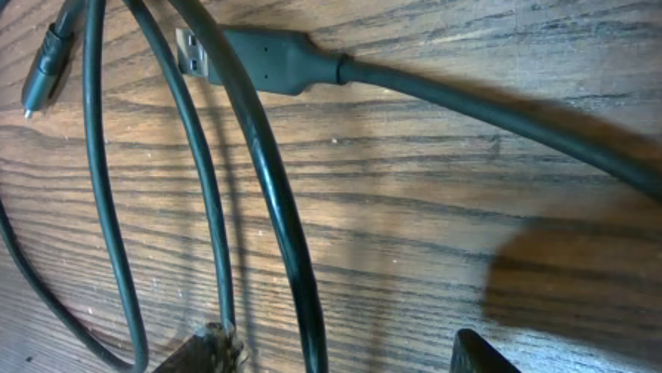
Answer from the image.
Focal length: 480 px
Input: Pixel [141, 184] vs pixel [514, 218], which is nearer the lens?
Output: pixel [514, 218]
Input: Is pixel [452, 338] farther from the camera than pixel [637, 111], or is it the other way around?
Output: pixel [452, 338]
Input: I want to know how far pixel [498, 138] is from the camera. Round it.
Output: 9 centimeters
Input: What's the depth of pixel [455, 31] in this frame? Round it.
Output: 9 centimeters
Input: Estimate how far from the lens pixel [565, 59] is. Round it.
Output: 8 centimeters
